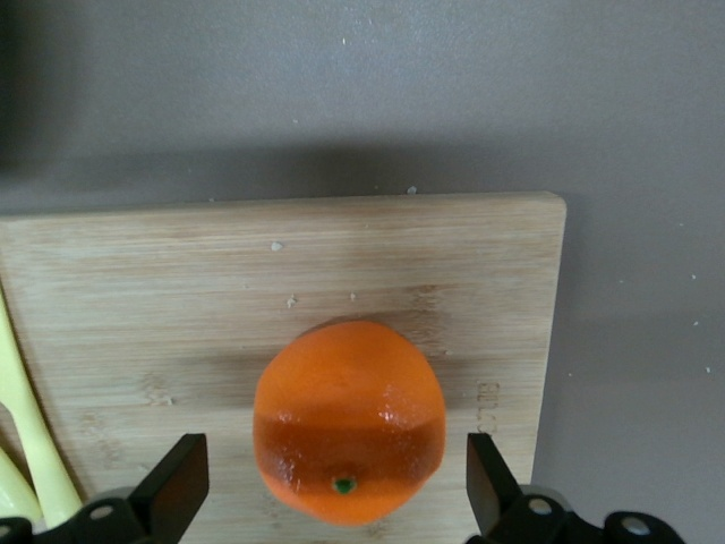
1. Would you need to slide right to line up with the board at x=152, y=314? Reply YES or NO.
NO
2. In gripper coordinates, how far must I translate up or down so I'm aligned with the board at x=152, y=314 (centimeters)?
It's 4.4 cm up in the gripper's frame.
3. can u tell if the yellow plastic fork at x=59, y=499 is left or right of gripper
It's left for the yellow plastic fork at x=59, y=499.
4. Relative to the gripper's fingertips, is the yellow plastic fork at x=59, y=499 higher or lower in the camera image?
The yellow plastic fork at x=59, y=499 is lower in the camera image.
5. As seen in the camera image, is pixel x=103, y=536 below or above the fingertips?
In the camera image, pixel x=103, y=536 is below the fingertips.
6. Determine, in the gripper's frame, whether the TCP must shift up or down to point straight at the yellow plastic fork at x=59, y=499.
The gripper should go down.
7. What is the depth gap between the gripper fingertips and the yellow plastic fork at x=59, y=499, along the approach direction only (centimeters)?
Close to 4.8 cm.
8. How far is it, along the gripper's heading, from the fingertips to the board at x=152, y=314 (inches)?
1.0 in.
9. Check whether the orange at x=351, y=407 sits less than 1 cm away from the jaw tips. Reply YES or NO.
NO
